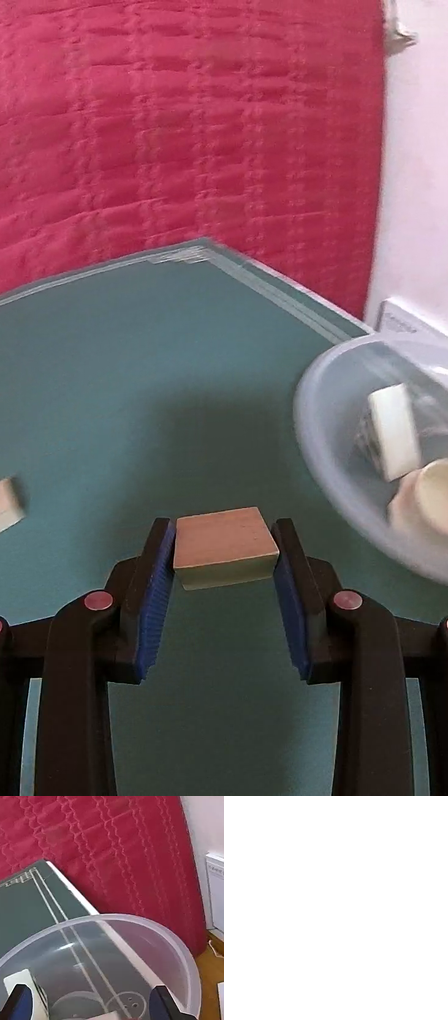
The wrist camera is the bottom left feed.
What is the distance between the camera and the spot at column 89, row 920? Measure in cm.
The camera is 29.6 cm from the spot at column 89, row 920.

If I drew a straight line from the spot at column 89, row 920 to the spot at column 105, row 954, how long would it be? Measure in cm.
The distance is about 4.2 cm.

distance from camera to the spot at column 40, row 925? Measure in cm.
38.9 cm from the camera.

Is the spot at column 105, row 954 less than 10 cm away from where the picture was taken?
no

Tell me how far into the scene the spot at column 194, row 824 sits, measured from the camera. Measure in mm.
It's 856 mm away.

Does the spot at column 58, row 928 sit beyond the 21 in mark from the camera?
no

